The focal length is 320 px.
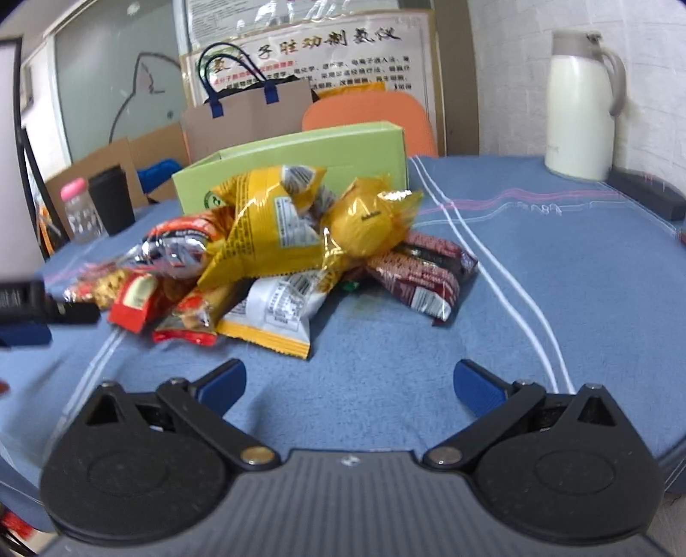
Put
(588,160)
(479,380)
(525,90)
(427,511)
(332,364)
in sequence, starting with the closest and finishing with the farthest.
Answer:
1. (427,511)
2. (479,380)
3. (332,364)
4. (588,160)
5. (525,90)

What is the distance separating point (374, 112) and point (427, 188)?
0.506 meters

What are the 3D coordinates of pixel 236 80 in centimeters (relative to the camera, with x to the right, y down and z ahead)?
(-45.1, -78.2, 97.1)

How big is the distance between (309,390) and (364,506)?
12.2 centimetres

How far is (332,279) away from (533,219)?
230mm

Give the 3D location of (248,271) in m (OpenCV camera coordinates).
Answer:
(-0.066, -0.009, 0.191)

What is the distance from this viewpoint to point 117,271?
27.5 cm

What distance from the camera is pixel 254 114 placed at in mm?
849

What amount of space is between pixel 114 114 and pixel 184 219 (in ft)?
4.868

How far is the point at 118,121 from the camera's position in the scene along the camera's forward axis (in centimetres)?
102.8

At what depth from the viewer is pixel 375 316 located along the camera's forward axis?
0.670 ft

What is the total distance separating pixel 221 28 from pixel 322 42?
40.8cm

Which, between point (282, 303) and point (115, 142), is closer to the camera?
point (282, 303)

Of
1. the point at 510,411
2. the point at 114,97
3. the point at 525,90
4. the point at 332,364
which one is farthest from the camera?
the point at 114,97

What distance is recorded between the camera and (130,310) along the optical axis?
0.205 metres

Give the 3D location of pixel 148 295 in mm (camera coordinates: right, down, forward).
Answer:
(-159, 7, 209)

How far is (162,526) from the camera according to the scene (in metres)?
0.032

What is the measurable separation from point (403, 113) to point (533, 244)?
2.237ft

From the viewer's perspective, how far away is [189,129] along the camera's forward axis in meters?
0.842

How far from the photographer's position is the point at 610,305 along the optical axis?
17.3 cm

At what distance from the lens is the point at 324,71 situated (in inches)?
38.46

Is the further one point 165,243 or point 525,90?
point 525,90

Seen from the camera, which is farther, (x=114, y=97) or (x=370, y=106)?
(x=114, y=97)
